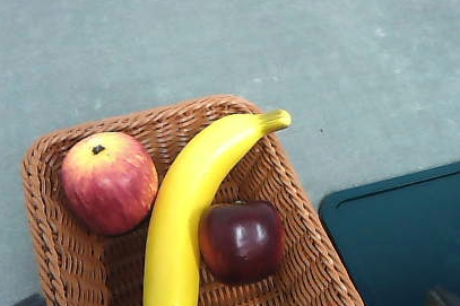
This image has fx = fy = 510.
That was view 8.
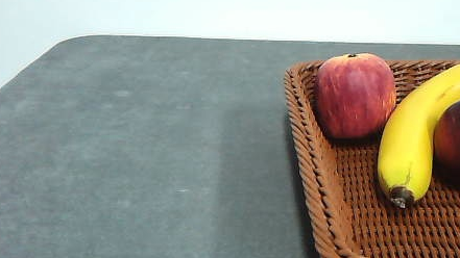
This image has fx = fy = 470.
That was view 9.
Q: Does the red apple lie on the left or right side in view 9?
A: right
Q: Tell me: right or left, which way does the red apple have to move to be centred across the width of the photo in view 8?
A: right
